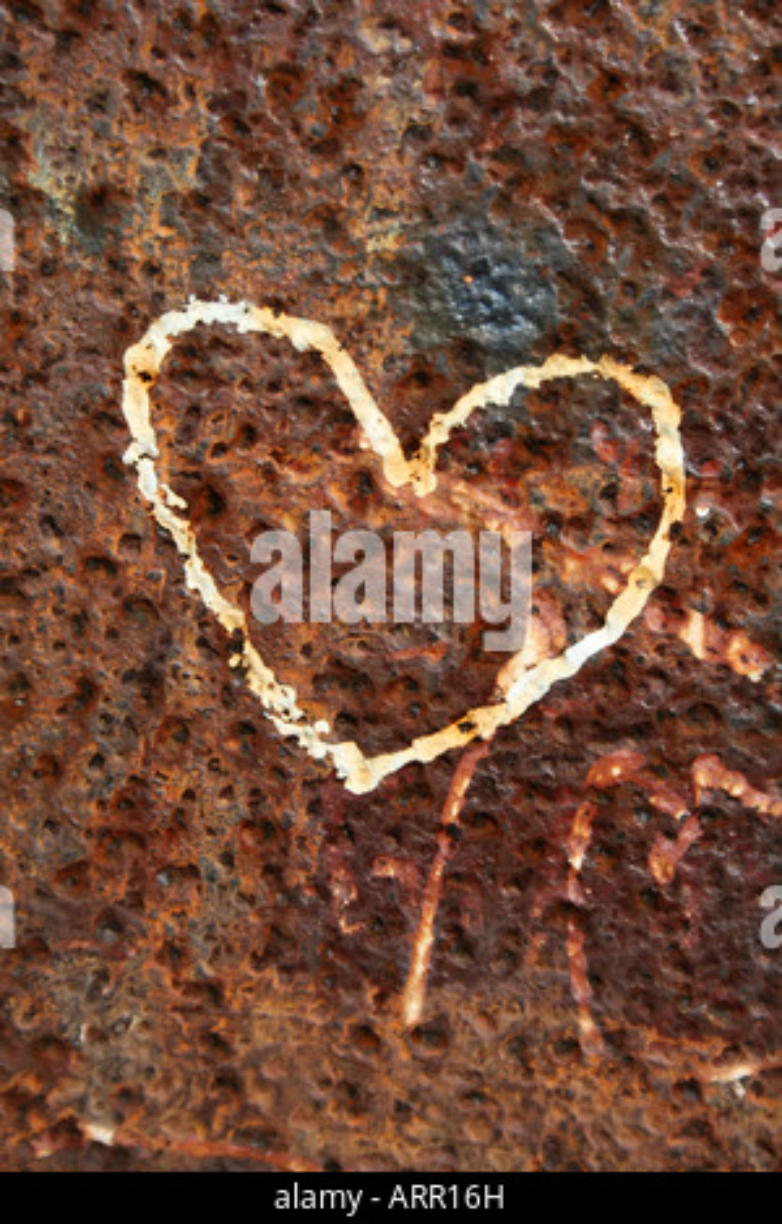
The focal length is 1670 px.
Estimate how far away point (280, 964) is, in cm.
43.9
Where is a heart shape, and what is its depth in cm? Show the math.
Location: (400, 472)
Opposite edges: (123, 410), (634, 613)
Apparent span = √((634 - 123)² + (613 - 410)²) = 550 px
Real span ≈ 14.3 cm
Depth = focal length × real span / apparent span = 1670 × 14.3 / 550 = 43.4 cm
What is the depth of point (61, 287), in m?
0.434
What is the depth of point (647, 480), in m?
0.433
